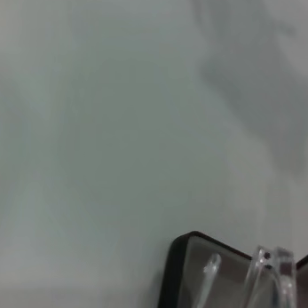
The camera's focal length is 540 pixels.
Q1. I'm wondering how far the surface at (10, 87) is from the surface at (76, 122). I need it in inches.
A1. 1.4 inches

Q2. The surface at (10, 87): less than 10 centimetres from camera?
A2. no

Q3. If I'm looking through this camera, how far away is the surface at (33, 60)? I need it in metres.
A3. 0.264 metres

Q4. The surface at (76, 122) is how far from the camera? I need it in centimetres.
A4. 26.6 centimetres

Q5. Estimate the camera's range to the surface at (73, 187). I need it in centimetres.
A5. 25.3 centimetres

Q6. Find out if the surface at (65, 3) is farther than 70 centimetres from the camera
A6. no

